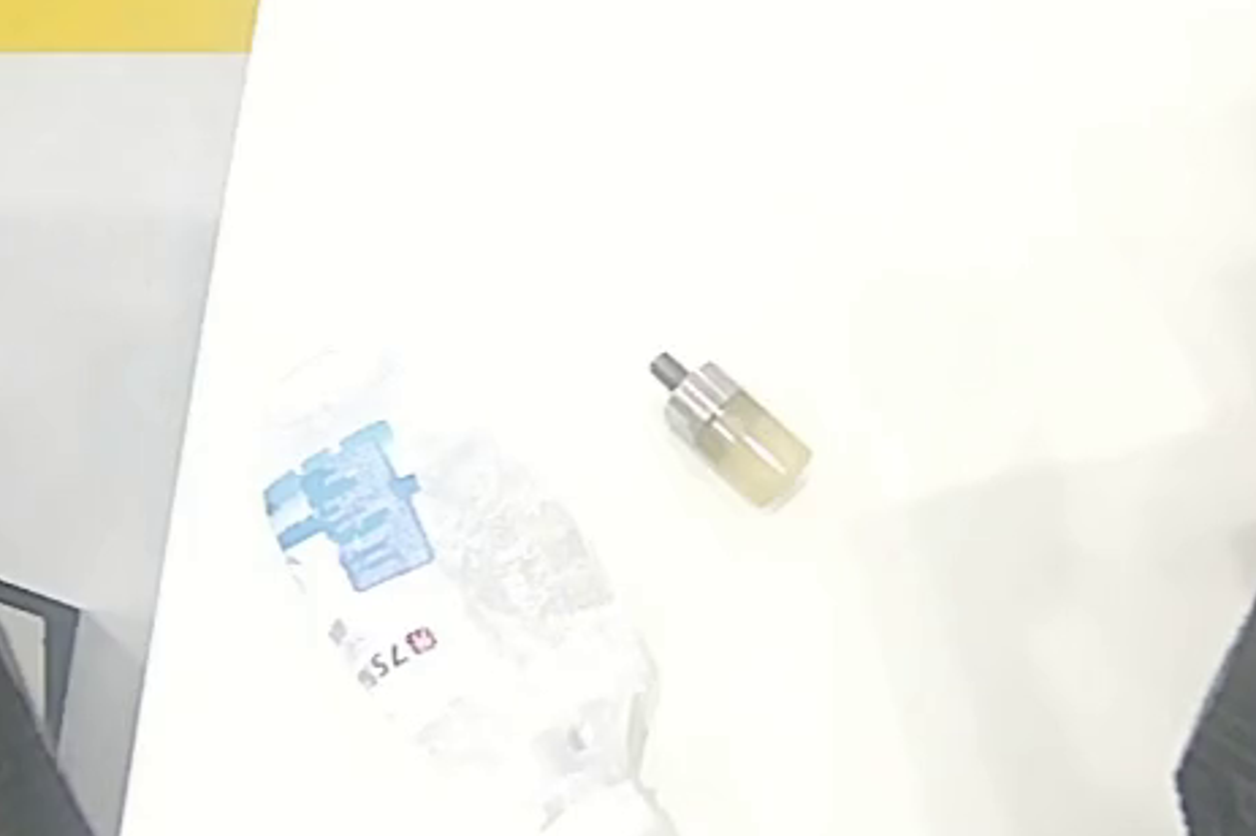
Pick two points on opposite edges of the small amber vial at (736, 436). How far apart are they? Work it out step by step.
True size ~ 6.4 cm
Endpoints: (653, 362), (797, 491)
Size in the image = sqrt((797 - 653)**2 + (491 - 362)**2) = 193 px
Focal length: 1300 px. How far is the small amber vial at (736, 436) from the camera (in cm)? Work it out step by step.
Distance from the camera = focal length * true size / size in the image = 1300 * 6.4 / 193 = 43.1 cm
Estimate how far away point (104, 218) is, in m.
1.154
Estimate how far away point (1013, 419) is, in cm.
43.9
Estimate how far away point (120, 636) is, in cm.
106.7
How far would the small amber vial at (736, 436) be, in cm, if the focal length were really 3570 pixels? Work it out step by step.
Distance from the camera = focal length * true size / size in the image = 3570 * 6.4 / 193 = 118.4 cm
